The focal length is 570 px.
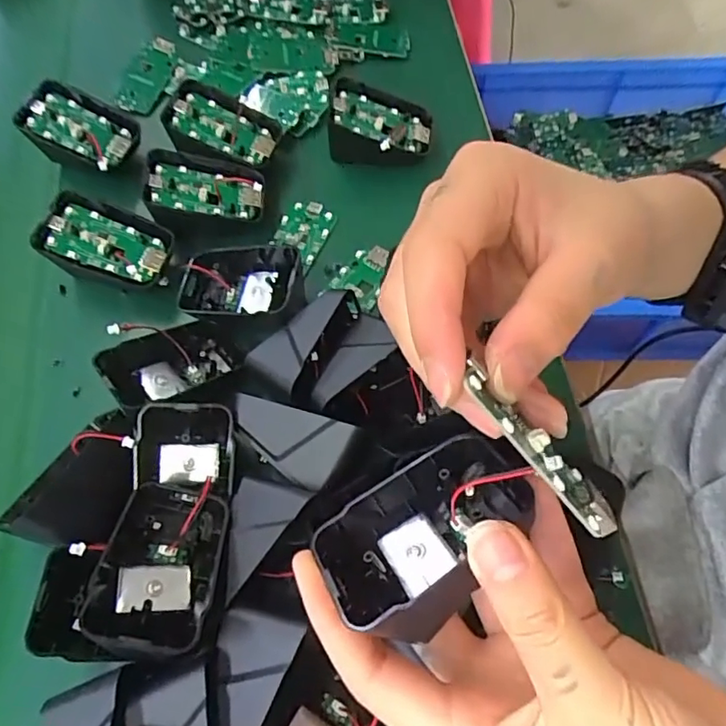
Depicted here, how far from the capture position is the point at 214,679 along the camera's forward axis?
0.743 feet

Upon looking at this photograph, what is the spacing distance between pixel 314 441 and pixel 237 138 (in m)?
0.22

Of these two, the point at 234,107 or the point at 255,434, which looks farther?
the point at 234,107

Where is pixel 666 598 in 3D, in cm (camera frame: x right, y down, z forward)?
(16.5, 12.8, 31.2)

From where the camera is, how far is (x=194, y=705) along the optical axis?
0.718 ft

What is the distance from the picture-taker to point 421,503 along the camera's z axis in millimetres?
204

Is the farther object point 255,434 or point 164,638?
point 255,434

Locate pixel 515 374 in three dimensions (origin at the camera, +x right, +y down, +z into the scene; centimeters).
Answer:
(4.1, 0.3, 15.6)

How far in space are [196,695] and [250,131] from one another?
31.8 cm

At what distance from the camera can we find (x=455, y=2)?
0.95 meters

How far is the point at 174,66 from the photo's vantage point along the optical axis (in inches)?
16.64

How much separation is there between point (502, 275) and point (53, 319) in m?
0.27

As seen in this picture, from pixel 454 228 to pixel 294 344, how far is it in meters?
0.14

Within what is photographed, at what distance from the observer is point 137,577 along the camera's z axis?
238 mm

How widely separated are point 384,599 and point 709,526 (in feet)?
0.67

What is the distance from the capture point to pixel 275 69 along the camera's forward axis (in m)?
0.41

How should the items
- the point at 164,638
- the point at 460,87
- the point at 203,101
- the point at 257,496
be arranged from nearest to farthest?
the point at 164,638
the point at 257,496
the point at 203,101
the point at 460,87

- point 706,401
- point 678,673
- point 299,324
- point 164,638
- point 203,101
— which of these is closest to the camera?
point 678,673

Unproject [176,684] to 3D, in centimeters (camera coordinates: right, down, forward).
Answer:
(-7.3, 12.6, 22.5)

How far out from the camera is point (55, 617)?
23.6 centimetres

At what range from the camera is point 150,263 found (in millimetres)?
331

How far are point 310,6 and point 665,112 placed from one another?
0.61 m

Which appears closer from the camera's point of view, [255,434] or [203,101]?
[255,434]
